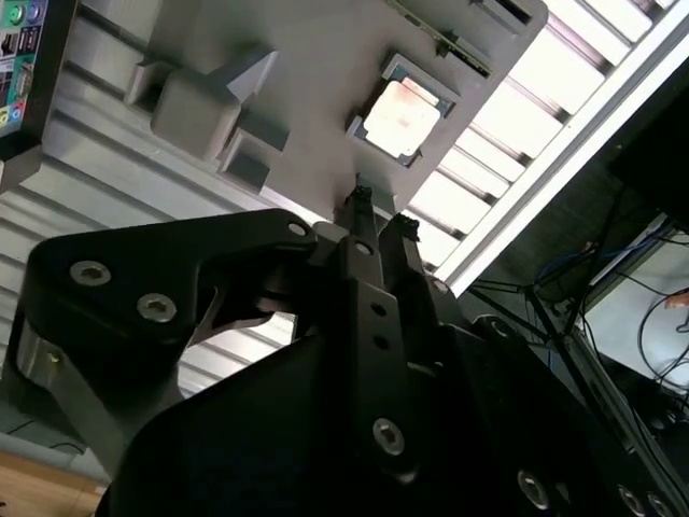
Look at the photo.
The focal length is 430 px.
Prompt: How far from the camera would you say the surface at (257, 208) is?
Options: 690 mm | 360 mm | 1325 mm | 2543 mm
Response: 360 mm

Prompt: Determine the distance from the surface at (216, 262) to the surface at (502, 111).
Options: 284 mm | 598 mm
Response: 284 mm

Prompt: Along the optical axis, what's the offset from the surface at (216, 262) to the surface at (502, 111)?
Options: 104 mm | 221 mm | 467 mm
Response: 221 mm

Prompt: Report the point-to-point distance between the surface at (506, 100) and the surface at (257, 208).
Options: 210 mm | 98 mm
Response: 210 mm

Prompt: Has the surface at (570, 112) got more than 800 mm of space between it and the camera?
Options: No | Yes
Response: No

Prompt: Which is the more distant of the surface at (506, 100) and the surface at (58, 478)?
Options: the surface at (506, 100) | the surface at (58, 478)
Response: the surface at (58, 478)

